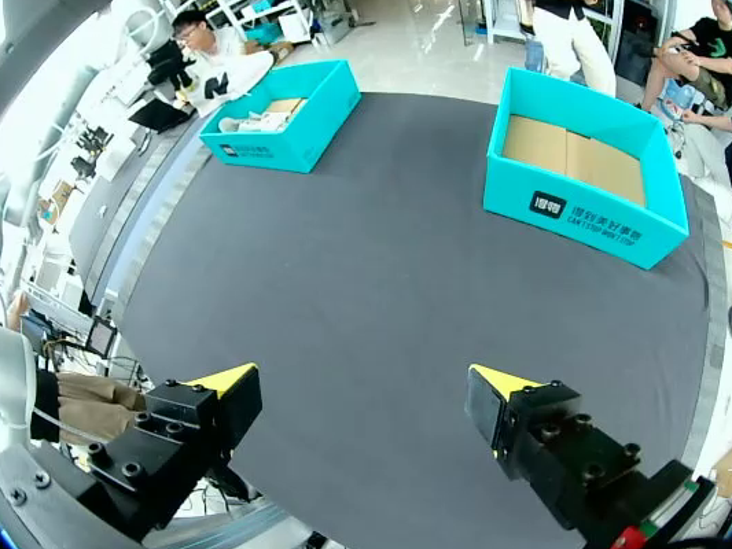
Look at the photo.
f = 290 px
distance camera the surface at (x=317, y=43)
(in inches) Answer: 101.1
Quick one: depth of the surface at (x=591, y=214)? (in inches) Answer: 13.4
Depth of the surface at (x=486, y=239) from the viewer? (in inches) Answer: 18.3
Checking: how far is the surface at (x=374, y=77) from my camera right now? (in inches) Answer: 80.0
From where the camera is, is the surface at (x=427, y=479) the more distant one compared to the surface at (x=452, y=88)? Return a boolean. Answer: false
